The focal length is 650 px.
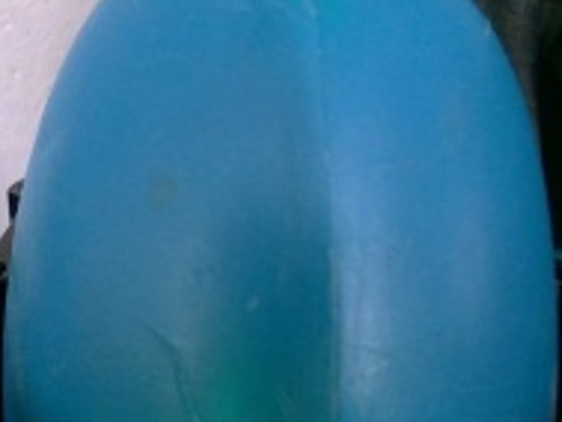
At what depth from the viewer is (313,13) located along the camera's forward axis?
0.07 meters

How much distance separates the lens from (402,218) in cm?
6.8

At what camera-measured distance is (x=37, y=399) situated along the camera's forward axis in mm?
66

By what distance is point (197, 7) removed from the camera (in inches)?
2.89

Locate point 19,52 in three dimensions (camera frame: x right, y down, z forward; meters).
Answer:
(-0.113, -0.069, 0.264)

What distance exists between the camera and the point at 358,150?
68mm

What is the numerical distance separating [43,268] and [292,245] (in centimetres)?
2.7

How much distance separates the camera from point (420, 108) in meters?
0.07

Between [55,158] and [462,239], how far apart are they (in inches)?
1.76

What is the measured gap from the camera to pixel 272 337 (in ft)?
0.21

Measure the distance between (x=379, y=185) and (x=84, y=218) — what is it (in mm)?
31

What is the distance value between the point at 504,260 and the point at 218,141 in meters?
0.03

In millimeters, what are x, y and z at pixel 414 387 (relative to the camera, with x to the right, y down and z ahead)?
(13, 17, 65)

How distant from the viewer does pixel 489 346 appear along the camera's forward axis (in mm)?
68

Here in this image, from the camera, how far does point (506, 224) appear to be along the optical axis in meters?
0.07

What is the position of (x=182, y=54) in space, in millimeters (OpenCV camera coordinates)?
(-11, -17, 71)

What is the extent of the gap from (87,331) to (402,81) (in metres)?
0.04
